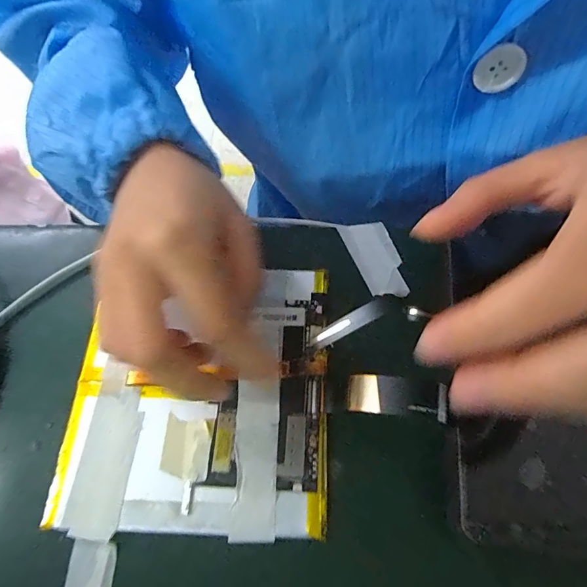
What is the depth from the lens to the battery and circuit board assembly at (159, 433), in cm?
19.4
